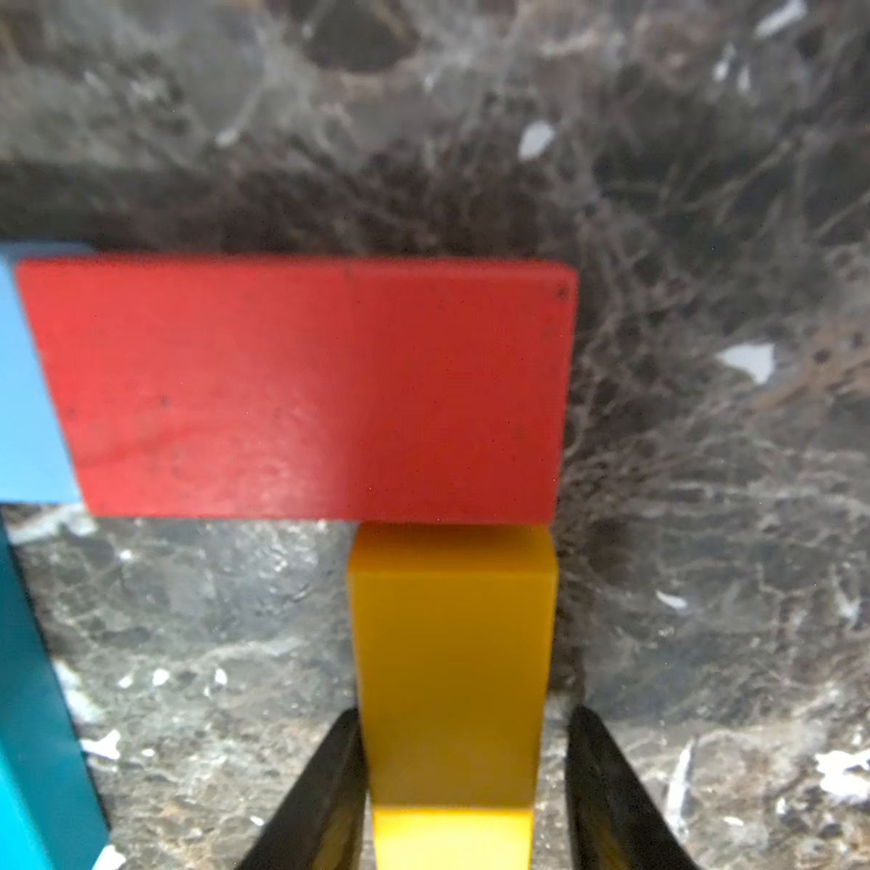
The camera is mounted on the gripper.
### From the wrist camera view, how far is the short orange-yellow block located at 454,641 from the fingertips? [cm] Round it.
The short orange-yellow block located at 454,641 is located 4 cm from the end effector's fingertips.

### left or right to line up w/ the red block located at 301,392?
With respect to the fingers, the red block located at 301,392 is located on the left.

